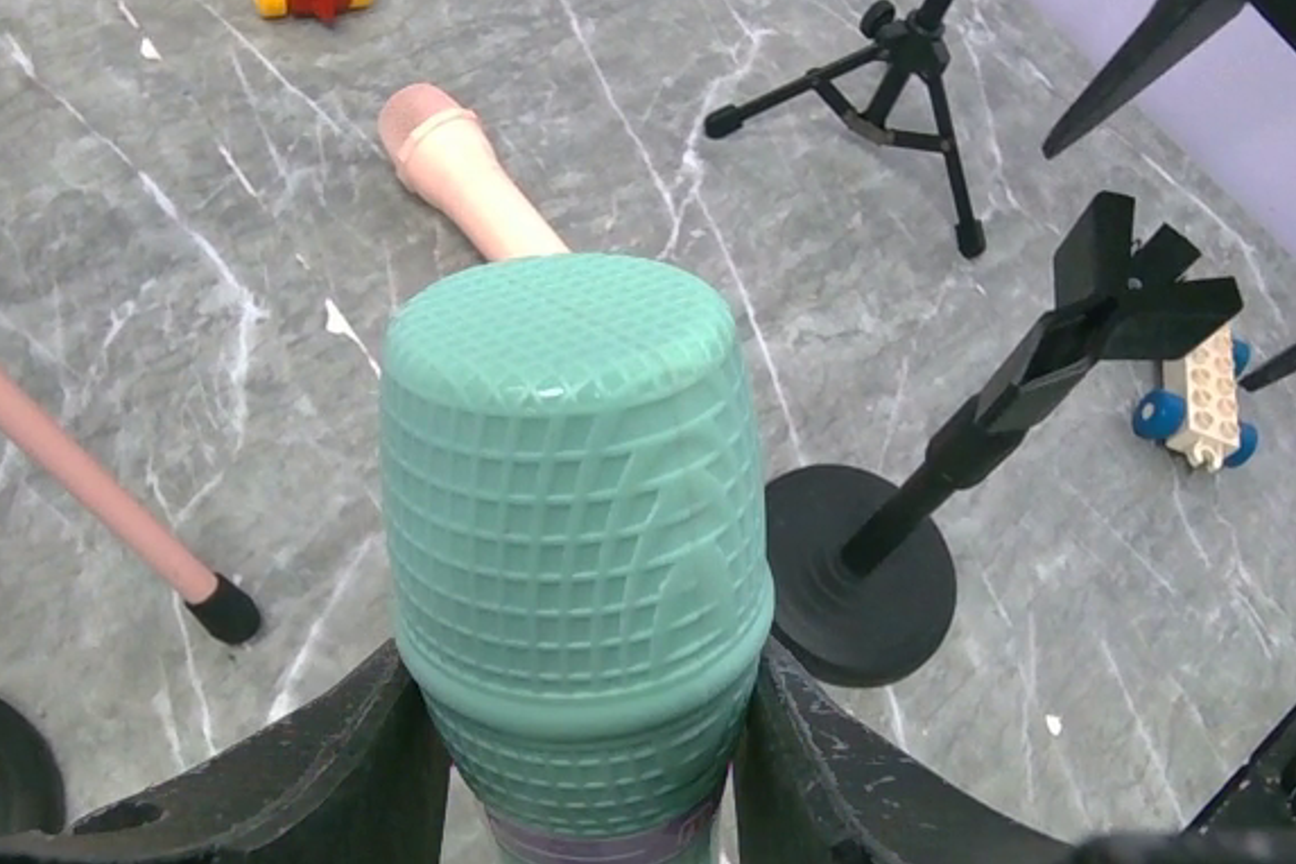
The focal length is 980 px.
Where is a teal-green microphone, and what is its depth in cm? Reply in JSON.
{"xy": [568, 433], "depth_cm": 8.8}
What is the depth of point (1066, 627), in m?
0.483
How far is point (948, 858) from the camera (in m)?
0.068
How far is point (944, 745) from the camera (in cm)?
43.9
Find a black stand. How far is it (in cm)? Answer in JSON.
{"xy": [908, 39], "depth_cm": 53.5}
